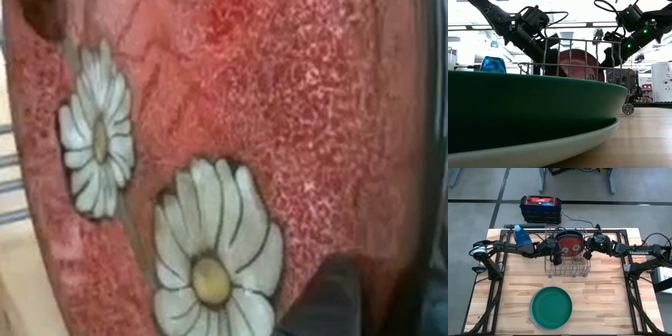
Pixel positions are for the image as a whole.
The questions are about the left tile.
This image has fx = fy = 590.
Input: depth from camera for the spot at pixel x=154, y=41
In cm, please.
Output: 16.0
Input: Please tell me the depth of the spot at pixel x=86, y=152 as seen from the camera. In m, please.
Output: 0.195
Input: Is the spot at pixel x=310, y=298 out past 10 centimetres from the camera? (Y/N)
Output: N
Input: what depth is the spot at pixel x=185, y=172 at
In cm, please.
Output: 15.7
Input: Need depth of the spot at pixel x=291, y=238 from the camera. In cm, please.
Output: 12.5
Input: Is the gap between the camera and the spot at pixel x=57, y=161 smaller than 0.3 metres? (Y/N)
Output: Y
